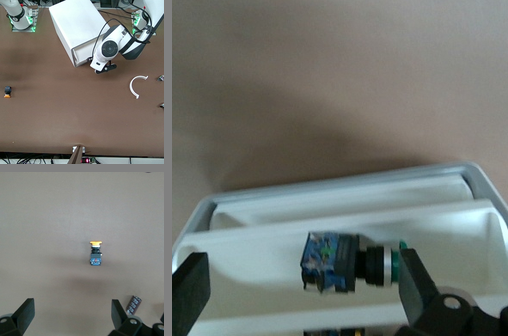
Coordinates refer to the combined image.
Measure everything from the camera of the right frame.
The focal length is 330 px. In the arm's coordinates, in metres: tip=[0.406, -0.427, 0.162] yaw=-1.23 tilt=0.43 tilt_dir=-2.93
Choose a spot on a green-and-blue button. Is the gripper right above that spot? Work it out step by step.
Green-and-blue button: pixel (345, 263)
Where the gripper would land: (325, 112)
Offset right in the picture: about 0.020 m
Offset up in the picture: about -0.070 m
Picture right, in the arm's axes = (cos(yaw), sin(yaw)) = (cos(-1.23), sin(-1.23)) = (0.334, -0.942)
Picture up, in the arm's axes = (-sin(yaw), cos(yaw)) = (0.942, 0.334)
Move = offset right * picture right + offset up * picture up = 0.020 * (0.334, -0.942) + (-0.070) * (0.942, 0.334) = (-0.059, -0.042) m
Goal = tip + move = (0.406, -0.427) + (-0.059, -0.042) = (0.347, -0.469) m
Distance to move = sqrt((-0.059)^2 + (-0.042)^2) = 0.072 m
Lined up (within 0.02 m)? 0.072 >= 0.02, so no
